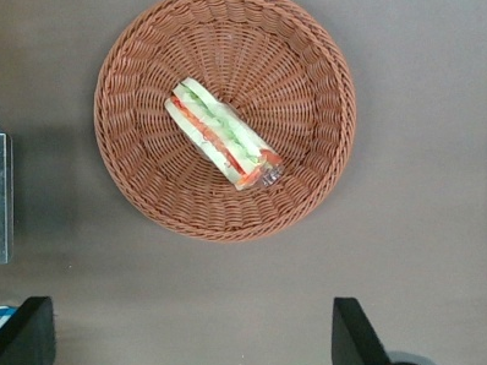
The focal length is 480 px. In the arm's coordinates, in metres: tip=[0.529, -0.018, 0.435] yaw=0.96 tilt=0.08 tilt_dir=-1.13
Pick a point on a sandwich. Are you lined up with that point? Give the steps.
Sandwich: pixel (223, 135)
Where the gripper would land: (231, 125)
Error right in the image ≈ -0.010 m
Error up in the image ≈ -0.009 m
Image right, in the arm's axes = (cos(yaw), sin(yaw)) = (cos(0.96), sin(0.96)) = (0.574, 0.819)
Image up, in the arm's axes = (-sin(yaw), cos(yaw)) = (-0.819, 0.574)
Move = error right × image right + error up × image up = -0.010 × (0.574, 0.819) + (-0.009) × (-0.819, 0.574) = (0.002, -0.013) m
New position = tip + move = (0.529, -0.018) + (0.002, -0.013) = (0.531, -0.031) m
Distance to move = √(0.002² + (-0.013)²) = 0.013 m
Lined up (within 0.02 m)? 0.013 < 0.02, so yes
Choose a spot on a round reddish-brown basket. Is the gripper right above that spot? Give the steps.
Round reddish-brown basket: pixel (301, 61)
Where the gripper would land: (231, 125)
Error right in the image ≈ 0.079 m
Error up in the image ≈ 0.061 m
Image right, in the arm's axes = (cos(yaw), sin(yaw)) = (cos(0.96), sin(0.96)) = (0.574, 0.819)
Image up, in the arm's axes = (-sin(yaw), cos(yaw)) = (-0.819, 0.574)
Move = error right × image right + error up × image up = 0.079 × (0.574, 0.819) + 0.061 × (-0.819, 0.574) = (-0.005, 0.100) m
New position = tip + move = (0.529, -0.018) + (-0.005, 0.100) = (0.524, 0.082) m
Distance to move = √((-0.005)² + 0.100²) = 0.100 m
Lined up (within 0.02 m)? 0.100 ≥ 0.02, so no
